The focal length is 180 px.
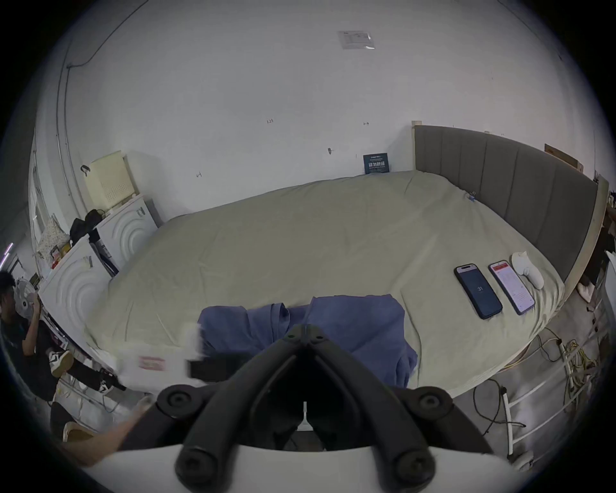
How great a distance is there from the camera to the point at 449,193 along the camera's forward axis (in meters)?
0.591

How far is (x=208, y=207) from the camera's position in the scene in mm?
1314

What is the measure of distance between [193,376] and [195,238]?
2.591ft

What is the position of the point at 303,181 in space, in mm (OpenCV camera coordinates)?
(-32, -453, 1209)

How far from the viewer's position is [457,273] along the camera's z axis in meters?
0.330

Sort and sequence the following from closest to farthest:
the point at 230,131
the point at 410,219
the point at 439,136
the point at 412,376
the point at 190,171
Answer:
the point at 412,376
the point at 410,219
the point at 439,136
the point at 230,131
the point at 190,171

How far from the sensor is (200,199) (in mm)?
1275

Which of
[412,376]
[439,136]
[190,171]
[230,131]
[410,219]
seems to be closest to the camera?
[412,376]

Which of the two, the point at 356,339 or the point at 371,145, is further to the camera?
the point at 371,145

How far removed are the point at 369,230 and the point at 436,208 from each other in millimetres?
286

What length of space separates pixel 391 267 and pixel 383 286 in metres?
0.064

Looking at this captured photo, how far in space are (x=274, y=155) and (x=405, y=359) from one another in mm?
1240

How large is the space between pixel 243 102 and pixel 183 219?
0.936 m

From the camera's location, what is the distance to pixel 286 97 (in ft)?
2.899

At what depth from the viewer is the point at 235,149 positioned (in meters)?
1.072

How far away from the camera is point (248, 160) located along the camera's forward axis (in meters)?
1.121

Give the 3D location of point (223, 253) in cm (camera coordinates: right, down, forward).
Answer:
(-30.6, 2.3, 61.3)

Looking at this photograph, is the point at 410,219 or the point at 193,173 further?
the point at 193,173

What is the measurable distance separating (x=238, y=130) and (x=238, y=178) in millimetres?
341

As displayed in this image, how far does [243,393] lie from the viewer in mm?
47

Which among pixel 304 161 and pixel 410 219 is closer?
pixel 410 219

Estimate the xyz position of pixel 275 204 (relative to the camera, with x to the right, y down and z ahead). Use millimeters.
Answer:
(-168, -223, 925)

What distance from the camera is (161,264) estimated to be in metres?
0.656
